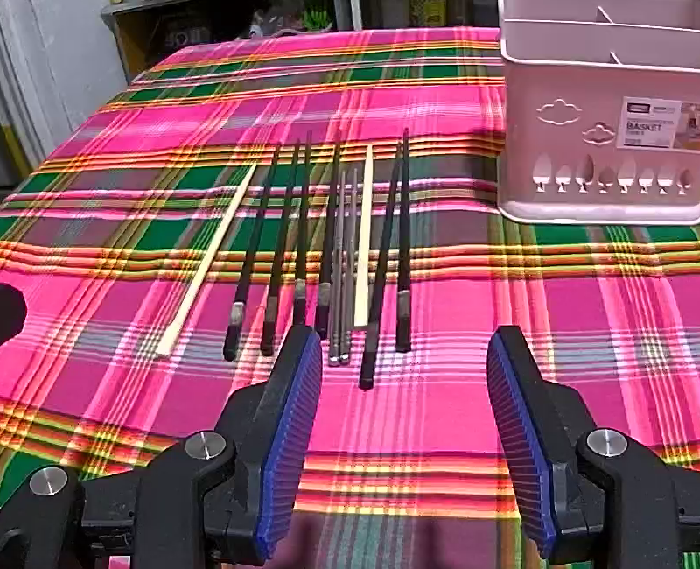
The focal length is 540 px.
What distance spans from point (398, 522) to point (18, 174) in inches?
67.43

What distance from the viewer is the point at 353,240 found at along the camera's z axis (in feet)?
1.144

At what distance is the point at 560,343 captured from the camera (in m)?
0.265

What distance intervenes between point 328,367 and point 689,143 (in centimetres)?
25.4

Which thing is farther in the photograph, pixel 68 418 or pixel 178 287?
pixel 178 287

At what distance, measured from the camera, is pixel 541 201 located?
0.332m

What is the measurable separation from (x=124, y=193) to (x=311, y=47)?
363 millimetres

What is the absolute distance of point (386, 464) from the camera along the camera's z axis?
0.761 feet

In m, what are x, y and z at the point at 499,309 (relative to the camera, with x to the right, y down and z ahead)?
(0.081, 0.015, 0.288)

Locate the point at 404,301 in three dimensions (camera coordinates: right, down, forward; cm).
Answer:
(3.0, 1.0, 30.1)

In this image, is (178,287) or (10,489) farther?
(178,287)

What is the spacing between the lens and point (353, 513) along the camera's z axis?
0.711 ft

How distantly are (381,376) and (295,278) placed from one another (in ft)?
0.299

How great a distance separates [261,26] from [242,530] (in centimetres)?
152.3

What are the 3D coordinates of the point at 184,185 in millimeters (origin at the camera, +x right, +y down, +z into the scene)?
(-140, -80, 434)

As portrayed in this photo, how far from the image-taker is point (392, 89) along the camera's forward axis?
518 millimetres

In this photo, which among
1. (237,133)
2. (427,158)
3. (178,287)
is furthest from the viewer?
(237,133)

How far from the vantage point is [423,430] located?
242 mm

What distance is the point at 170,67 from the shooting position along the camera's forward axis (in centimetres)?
69.8

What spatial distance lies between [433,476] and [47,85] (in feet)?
4.796

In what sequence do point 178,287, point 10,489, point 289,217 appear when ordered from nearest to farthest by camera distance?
point 10,489 → point 178,287 → point 289,217

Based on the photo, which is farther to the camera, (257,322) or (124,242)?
(124,242)

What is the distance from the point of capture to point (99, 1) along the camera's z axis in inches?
50.70
